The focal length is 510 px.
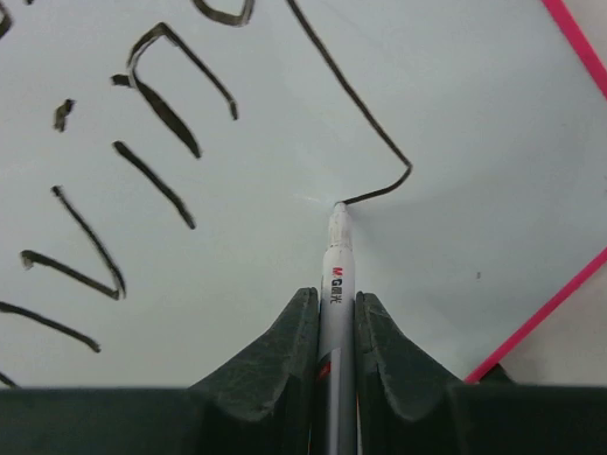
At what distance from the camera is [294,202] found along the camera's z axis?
0.556 ft

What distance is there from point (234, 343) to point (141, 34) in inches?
4.44

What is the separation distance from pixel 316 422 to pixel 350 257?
2.30 inches

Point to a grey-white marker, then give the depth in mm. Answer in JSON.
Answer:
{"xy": [335, 277], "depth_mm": 138}

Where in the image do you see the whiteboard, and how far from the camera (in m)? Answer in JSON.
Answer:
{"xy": [508, 170], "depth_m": 0.172}

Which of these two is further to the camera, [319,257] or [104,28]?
[319,257]

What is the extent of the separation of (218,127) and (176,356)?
9.2 centimetres

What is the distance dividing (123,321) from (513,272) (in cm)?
15.0

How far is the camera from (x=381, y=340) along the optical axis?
0.10 metres

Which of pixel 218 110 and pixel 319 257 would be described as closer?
pixel 218 110

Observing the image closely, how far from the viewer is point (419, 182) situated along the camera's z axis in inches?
6.73

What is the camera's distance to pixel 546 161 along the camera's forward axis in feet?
0.56

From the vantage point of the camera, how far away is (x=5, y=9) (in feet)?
0.45

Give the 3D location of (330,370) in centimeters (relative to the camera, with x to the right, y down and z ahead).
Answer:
(0.6, 3.1, 11.0)

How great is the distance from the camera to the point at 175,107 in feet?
0.50

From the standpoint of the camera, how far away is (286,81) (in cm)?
15.1

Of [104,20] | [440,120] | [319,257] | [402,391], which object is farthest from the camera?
[319,257]

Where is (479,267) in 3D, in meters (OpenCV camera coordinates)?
(0.070, 0.016, 0.195)

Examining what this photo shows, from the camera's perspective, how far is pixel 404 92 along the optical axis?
6.11 inches
